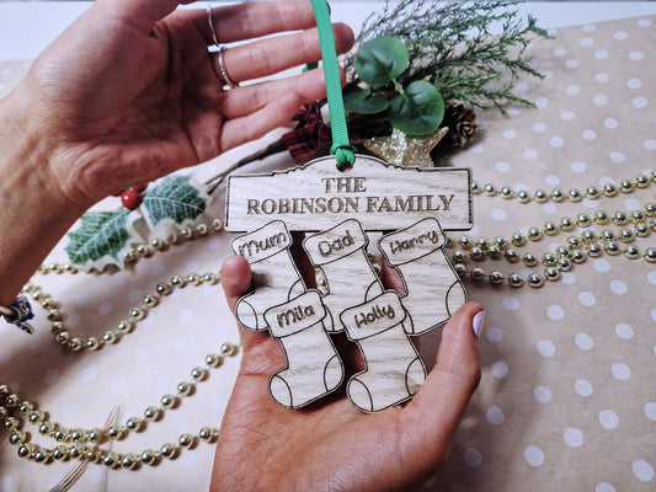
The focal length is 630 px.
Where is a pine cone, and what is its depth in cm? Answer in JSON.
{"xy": [459, 124], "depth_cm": 32.2}
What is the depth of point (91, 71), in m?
0.28
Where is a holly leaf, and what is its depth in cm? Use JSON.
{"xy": [100, 239], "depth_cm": 32.3}
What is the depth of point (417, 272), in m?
0.25
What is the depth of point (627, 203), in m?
0.31
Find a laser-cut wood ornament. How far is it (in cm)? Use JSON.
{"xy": [348, 271], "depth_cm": 25.1}
